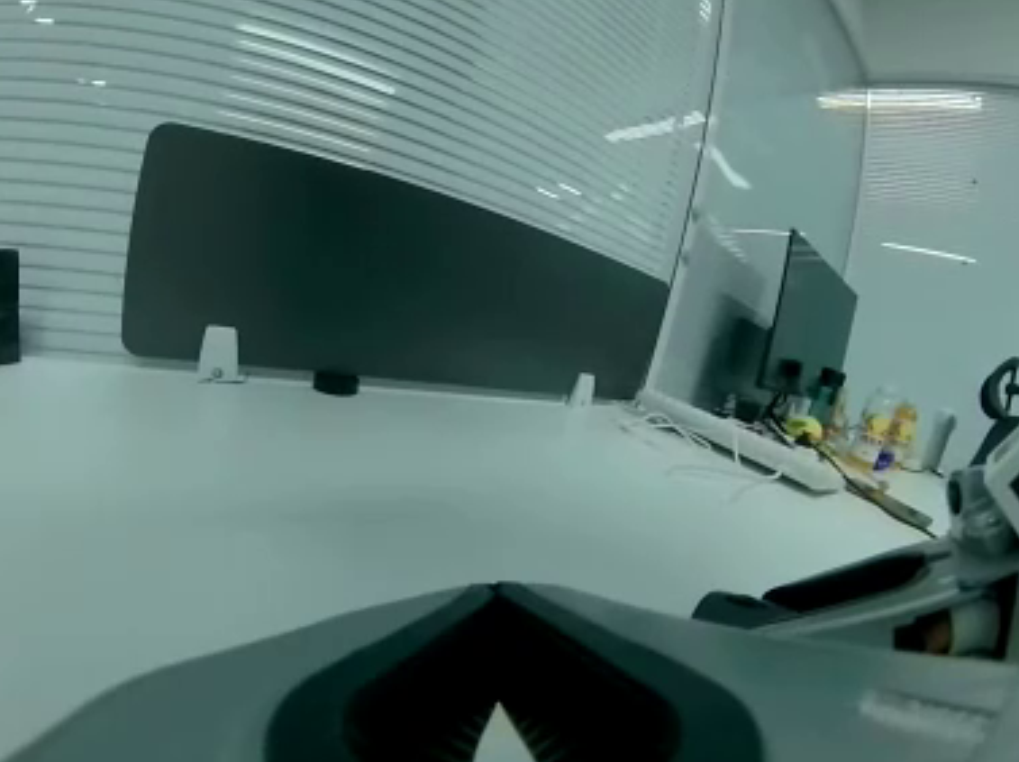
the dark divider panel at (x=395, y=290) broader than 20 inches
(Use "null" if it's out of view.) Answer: no
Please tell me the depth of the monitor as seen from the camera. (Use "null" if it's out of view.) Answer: Roughly 31.0 inches.
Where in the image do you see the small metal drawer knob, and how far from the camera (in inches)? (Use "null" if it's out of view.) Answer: null
